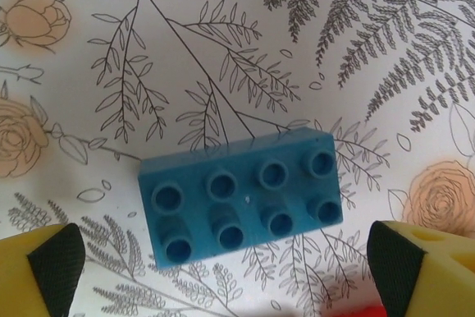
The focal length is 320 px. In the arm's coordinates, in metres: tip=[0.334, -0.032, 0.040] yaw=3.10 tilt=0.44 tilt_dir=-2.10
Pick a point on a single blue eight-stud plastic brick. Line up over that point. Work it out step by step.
Single blue eight-stud plastic brick: at (240, 198)
Going straight down, the gripper lands at: (222, 233)
Error right in the image ≈ 0.007 m
Error up in the image ≈ 0.010 m
Image right, in the arm's axes = (cos(yaw), sin(yaw)) = (cos(3.10), sin(3.10)) = (-0.999, 0.042)
Image up, in the arm's axes = (-sin(yaw), cos(yaw)) = (-0.042, -0.999)
Move = error right * image right + error up * image up = 0.007 * (-0.999, 0.042) + 0.010 * (-0.042, -0.999) = (-0.007, -0.010) m
New position = tip + move = (0.334, -0.032) + (-0.007, -0.010) = (0.327, -0.042) m
Length of the move = sqrt((-0.007)^2 + (-0.010)^2) = 0.012 m
Already lined up (within 0.02 m)? 0.012 < 0.02, so yes
